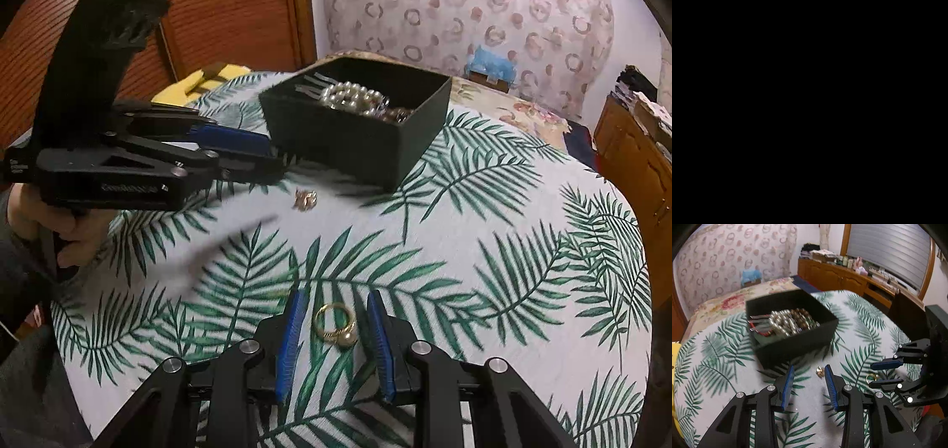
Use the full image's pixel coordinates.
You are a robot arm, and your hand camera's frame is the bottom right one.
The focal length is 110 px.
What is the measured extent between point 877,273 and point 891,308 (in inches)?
37.15

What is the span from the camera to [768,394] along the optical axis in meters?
0.07

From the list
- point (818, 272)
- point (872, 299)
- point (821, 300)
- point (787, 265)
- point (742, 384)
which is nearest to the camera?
point (742, 384)

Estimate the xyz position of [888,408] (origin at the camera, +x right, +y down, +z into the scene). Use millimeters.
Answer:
(54, 49, 45)

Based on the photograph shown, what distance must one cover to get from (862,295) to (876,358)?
1.21 m

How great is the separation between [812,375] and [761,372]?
0.257ft

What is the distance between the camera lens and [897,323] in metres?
0.61

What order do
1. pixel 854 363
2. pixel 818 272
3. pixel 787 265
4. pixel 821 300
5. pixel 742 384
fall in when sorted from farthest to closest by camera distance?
pixel 787 265, pixel 818 272, pixel 821 300, pixel 854 363, pixel 742 384

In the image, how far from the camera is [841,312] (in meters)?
0.28

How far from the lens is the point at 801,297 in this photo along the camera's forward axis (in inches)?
9.05

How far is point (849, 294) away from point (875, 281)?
3.567 feet

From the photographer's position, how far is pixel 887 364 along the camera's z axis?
13.7 cm

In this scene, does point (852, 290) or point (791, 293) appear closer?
point (791, 293)

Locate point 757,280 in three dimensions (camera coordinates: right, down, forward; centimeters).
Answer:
(-89.5, -96.1, 148.3)

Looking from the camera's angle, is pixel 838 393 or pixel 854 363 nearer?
pixel 838 393

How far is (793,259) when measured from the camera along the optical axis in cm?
173.5

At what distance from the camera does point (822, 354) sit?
0.18 meters

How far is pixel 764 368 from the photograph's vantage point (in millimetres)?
144

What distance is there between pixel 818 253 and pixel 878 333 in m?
1.71

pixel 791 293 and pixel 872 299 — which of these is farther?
pixel 872 299

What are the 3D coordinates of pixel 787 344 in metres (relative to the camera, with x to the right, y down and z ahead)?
(-0.028, 0.010, 0.130)

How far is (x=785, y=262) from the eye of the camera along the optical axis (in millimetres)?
1681

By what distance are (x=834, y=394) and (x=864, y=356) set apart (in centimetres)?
14.1
